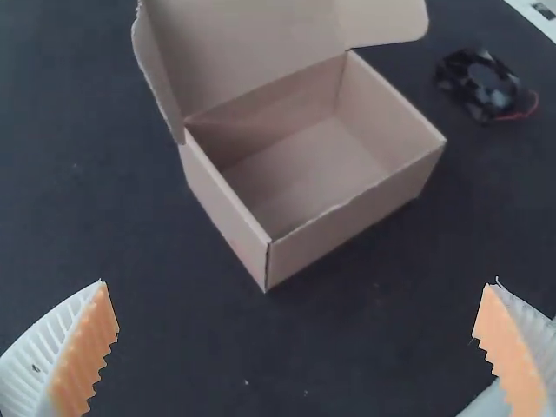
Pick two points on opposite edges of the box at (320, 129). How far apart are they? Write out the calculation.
Actual span ≈ 19.8 cm
Edge pixels: (179, 149), (421, 115)
Span in the image = √((421 - 179)² + (149 - 115)²) = 244 px
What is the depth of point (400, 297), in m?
0.394
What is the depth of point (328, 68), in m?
0.409
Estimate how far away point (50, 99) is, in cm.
46.8
